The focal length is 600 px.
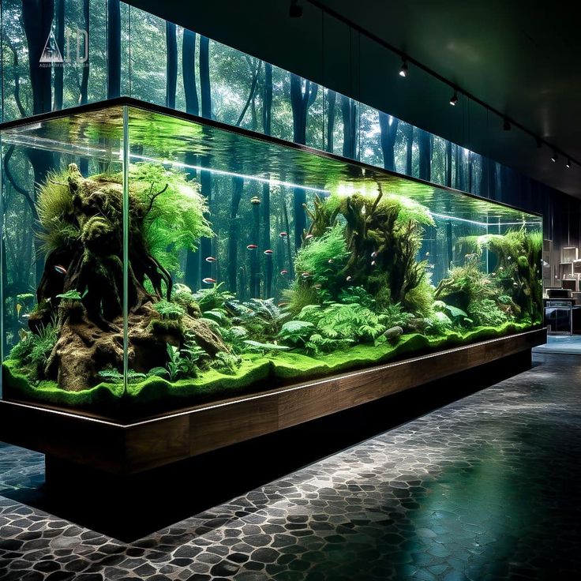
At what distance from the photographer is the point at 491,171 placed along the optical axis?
1350 cm

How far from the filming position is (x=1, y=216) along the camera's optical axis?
3.82m

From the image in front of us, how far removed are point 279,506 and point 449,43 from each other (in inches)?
185

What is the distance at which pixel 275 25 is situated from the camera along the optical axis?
212 inches

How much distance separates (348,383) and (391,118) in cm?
582

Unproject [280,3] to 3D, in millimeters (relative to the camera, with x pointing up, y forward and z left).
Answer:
(2366, 4910, 81)

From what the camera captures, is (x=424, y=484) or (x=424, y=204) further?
(x=424, y=204)

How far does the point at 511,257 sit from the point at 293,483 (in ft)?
19.1

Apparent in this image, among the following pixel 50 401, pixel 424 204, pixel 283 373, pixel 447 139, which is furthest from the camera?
pixel 447 139

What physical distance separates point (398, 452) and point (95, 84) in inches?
154

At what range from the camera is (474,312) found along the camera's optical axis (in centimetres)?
739

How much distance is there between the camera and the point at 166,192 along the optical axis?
11.3 ft

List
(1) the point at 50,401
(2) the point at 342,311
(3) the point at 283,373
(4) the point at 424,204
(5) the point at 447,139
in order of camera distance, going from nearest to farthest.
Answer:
(1) the point at 50,401, (3) the point at 283,373, (2) the point at 342,311, (4) the point at 424,204, (5) the point at 447,139

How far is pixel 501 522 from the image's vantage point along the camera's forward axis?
3.22 metres

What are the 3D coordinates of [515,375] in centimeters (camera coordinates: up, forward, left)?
(-121, 852, -322)

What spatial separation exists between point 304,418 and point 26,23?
3.79m

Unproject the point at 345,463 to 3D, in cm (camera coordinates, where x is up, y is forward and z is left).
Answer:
(-126, 432, -40)

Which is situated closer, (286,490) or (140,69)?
(286,490)

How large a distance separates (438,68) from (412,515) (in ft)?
16.5

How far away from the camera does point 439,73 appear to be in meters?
6.75

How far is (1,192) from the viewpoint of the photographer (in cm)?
385

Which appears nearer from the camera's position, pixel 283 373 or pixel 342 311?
pixel 283 373

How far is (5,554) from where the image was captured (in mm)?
2857
